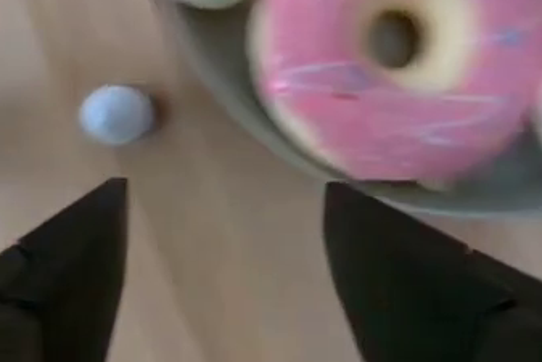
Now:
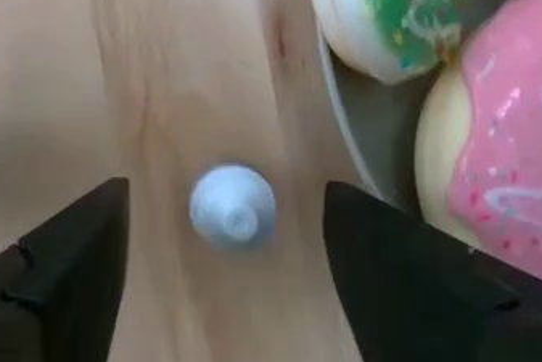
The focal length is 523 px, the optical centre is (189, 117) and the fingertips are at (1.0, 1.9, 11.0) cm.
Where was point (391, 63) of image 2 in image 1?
out of view
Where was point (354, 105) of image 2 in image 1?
[208, 29]
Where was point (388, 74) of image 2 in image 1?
[205, 3]
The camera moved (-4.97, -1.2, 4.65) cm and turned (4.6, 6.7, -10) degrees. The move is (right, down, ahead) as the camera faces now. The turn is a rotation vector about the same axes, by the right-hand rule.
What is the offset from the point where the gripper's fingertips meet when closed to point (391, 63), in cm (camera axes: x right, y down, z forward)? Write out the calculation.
Same point in image 1: out of view, so can't triangulate
Depth ≈ 10.3 cm
Right of the camera = (x − centre x) × depth / focal length = (391 − 189) × 10.3 / 523 = 4.0 cm
Down from the camera = (y − centre y) × depth / focal length = (63 − 117) × 10.3 / 523 = -1.1 cm
From the fingertips = (right, down, depth) − fingertips = (4.0, -1.1, 10.3) − (1.0, 1.9, 11.0) = (3.0, -3.0, -0.7) cm
Would closing now pinch that exact spot? no
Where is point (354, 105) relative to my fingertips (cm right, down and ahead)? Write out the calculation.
Same point in image 1: (208, 29)
Lens distortion: small
Without the rotation = (208, 29) rotated by (-4.6, -6.7, 10) degrees = (158, 71)
Disparity in x = 158 − 354 = -196 px
Pixels from centre = 158 − 189 = -31 px
Depth = (focal length × move right − pixels from centre × move ahead) / disparity = (523 × (-4.97) − (-31) × 4.65) / (-196) = (-2599.31 − (-144.15)) / (-196) = -2455.16 / (-196) = 12.5 cm
Right of the camera = (x − centre x) × depth / focal length = (354 − 189) × 12.5 / 523 = 3.9 cm
Down from the camera = (y − centre y) × depth / focal length = (105 − 117) × 12.5 / 523 = -0.3 cm
From the fingertips = (right, down, depth) − fingertips = (3.9, -0.3, 12.5) − (1.0, 1.9, 11.0) = (2.9, -2.2, 1.5) cm
Would closing now pinch that exact spot? no
